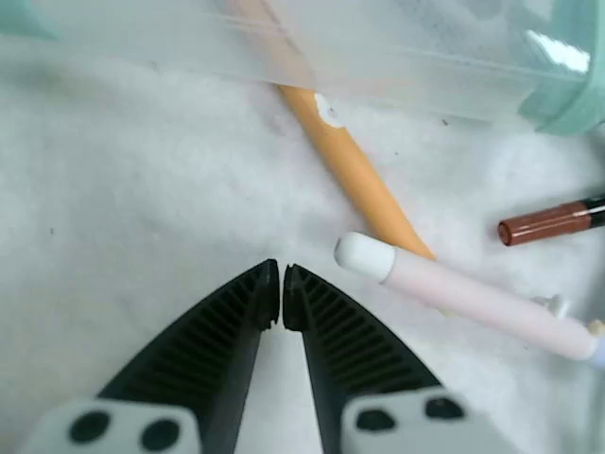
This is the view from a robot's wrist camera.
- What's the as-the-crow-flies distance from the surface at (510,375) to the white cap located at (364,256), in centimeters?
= 8.1
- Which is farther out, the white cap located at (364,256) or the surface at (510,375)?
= surface at (510,375)
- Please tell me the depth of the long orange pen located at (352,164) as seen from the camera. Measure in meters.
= 0.152
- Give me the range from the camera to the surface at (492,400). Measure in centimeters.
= 16.5
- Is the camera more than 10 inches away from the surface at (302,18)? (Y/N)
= N
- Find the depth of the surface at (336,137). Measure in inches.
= 6.0
